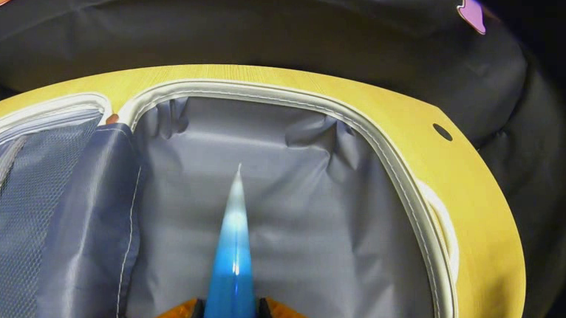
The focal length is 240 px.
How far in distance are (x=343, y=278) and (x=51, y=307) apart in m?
0.187

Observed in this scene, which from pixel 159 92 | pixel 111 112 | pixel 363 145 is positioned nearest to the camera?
pixel 111 112

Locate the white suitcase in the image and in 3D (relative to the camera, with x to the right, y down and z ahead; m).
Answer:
(434, 231), at (0.105, 0.046, 0.127)

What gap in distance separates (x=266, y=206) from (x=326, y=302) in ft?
0.318

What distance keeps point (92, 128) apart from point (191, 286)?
0.166 metres

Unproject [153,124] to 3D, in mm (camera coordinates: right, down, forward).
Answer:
(-104, -37, 171)

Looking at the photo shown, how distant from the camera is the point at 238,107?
201mm

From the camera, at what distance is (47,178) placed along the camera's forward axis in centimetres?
11.1

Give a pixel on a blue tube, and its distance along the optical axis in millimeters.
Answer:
(230, 281), 112 millimeters

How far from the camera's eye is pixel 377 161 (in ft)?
0.614

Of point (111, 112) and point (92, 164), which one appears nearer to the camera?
point (92, 164)

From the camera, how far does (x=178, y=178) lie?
0.175m

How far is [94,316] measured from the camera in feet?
0.175

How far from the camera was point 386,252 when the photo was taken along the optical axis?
15.0 centimetres

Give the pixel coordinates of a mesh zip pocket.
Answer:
(2, 237)

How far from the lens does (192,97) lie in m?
0.185

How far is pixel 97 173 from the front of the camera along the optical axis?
97mm

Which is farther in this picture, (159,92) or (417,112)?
(417,112)

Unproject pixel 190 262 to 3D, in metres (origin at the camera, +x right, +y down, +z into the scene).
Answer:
(-0.061, 0.078, 0.133)

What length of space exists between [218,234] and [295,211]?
67 millimetres
